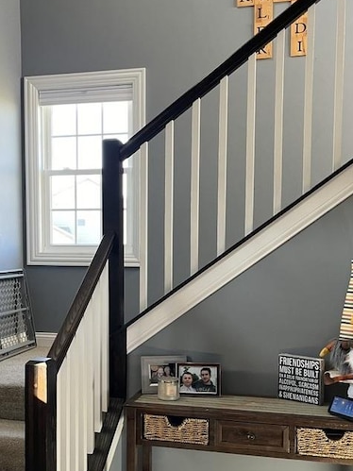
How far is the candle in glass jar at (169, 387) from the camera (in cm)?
271.5
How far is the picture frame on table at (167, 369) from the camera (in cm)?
287.5
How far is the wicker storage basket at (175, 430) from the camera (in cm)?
264.5
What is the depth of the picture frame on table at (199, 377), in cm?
278.9
